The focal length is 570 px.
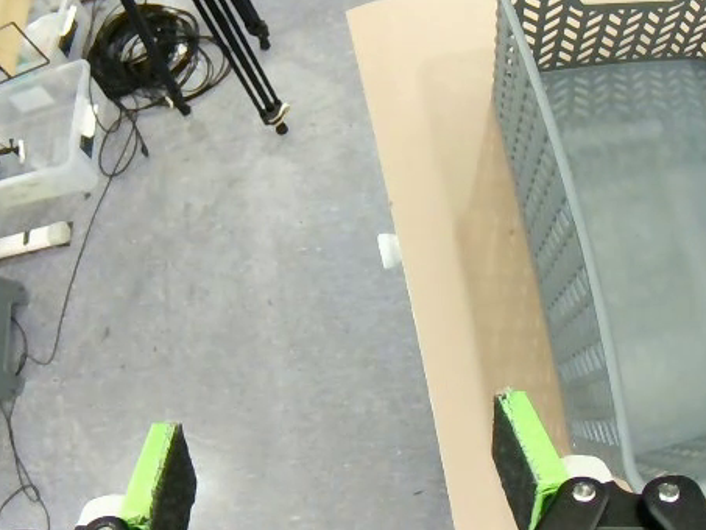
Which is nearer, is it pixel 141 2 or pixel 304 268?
pixel 304 268

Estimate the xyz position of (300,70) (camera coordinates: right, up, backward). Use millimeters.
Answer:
(-146, 532, -1481)

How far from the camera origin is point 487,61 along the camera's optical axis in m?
0.41

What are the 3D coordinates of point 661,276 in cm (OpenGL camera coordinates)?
(20.7, -0.9, -34.0)

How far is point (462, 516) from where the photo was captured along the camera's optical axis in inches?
12.62

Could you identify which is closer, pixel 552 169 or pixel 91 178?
pixel 552 169

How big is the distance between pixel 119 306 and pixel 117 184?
349mm

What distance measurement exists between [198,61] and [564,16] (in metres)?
1.43

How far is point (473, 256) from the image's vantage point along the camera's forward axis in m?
0.36

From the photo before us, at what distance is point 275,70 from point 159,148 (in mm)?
386

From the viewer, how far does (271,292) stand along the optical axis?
4.299 feet

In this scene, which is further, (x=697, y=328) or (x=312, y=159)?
(x=312, y=159)

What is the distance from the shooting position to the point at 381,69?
0.42m

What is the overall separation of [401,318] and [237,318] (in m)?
0.38

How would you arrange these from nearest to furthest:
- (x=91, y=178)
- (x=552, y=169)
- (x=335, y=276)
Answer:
(x=552, y=169) < (x=335, y=276) < (x=91, y=178)

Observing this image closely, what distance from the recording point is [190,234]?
1.38 metres

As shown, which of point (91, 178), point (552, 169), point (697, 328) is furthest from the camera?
point (91, 178)

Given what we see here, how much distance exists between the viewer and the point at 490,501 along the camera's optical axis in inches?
12.62

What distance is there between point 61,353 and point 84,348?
0.256ft

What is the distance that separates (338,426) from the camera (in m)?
1.20

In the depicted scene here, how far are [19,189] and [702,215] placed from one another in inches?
62.89

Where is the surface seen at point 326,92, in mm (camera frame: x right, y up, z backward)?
(-70, 456, -1448)

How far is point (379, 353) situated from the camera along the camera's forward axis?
1.23 meters
